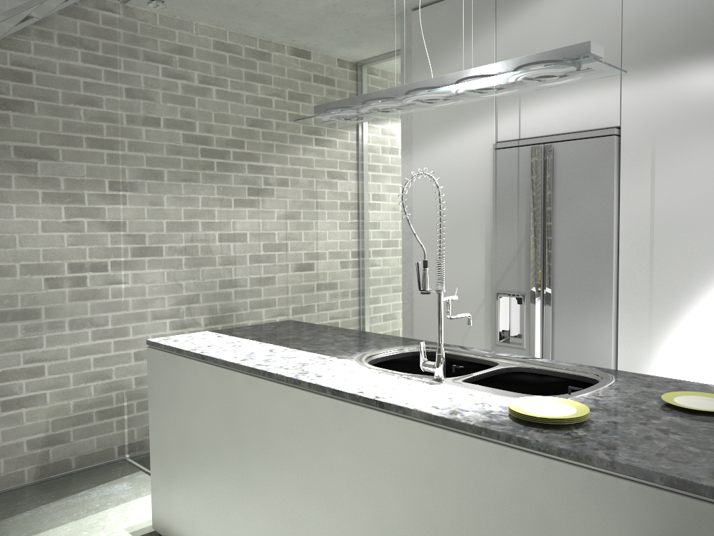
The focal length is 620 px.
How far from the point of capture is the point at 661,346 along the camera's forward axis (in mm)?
3129

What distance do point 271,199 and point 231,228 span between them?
0.44 meters

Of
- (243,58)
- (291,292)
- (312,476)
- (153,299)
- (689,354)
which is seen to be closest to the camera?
(312,476)

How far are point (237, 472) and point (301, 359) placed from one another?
0.52m

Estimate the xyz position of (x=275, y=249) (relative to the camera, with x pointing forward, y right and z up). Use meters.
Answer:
(4.94, -0.65, 0.15)

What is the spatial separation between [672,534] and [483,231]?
2674mm

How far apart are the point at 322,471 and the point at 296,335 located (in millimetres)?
1079

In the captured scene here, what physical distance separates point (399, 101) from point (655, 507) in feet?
5.89

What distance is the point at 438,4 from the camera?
13.2 feet

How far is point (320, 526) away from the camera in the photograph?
2.15 meters

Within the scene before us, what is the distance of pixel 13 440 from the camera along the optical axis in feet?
12.0

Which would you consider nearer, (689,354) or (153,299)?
(689,354)

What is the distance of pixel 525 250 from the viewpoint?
361 cm

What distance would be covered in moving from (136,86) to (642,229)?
3234 mm

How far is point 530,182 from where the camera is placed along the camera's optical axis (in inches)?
140

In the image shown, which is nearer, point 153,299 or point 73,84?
point 73,84

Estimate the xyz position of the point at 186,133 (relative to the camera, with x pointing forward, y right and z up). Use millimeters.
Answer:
(4372, -1205, 949)

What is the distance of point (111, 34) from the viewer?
398 cm

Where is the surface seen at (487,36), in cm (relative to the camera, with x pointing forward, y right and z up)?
(377, 79, 141)

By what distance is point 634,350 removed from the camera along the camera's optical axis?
10.6ft

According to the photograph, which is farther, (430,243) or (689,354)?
(430,243)

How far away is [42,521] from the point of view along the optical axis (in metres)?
3.24

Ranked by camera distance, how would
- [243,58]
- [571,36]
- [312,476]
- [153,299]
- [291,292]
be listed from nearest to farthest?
[312,476] → [571,36] → [153,299] → [243,58] → [291,292]
